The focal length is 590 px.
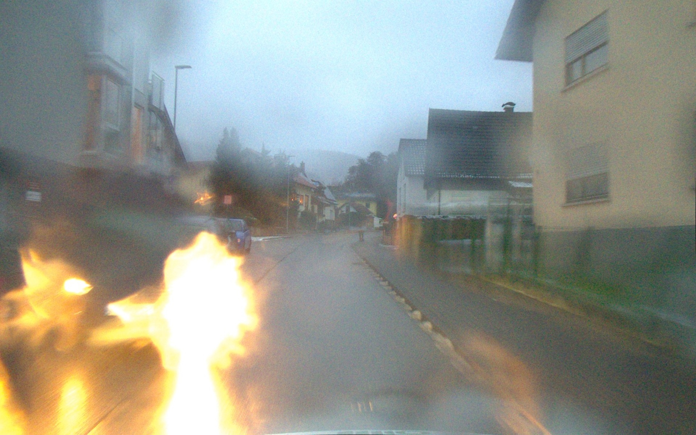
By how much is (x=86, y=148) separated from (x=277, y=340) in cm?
1369

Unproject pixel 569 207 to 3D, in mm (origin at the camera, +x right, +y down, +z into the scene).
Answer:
(5433, -154, 14753)

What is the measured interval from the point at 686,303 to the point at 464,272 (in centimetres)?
807

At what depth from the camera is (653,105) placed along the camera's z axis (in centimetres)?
1163

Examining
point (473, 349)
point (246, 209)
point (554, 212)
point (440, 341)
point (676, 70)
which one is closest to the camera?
point (473, 349)

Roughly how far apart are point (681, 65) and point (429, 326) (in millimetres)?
7061

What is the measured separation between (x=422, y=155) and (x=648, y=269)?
39062 millimetres

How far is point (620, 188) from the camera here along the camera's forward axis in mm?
12608

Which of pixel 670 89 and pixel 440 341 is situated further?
pixel 670 89

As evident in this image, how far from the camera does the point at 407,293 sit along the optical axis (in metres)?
11.2

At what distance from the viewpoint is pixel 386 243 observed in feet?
114

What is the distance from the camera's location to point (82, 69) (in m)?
18.0

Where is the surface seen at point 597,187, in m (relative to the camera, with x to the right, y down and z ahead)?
(5.92, -0.61, 14.23)

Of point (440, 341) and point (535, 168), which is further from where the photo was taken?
point (535, 168)

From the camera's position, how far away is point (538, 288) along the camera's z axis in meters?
10.5

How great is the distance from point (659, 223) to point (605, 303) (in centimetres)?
429

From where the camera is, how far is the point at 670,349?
20.9 feet

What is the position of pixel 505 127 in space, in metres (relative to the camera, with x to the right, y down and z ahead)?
(10.70, -5.78, 41.13)

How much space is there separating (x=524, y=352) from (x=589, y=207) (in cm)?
847

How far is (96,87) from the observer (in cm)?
1923

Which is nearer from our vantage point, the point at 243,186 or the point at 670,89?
the point at 670,89

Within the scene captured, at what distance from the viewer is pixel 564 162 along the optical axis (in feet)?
49.2

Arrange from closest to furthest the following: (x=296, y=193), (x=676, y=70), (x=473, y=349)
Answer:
(x=473, y=349) < (x=676, y=70) < (x=296, y=193)
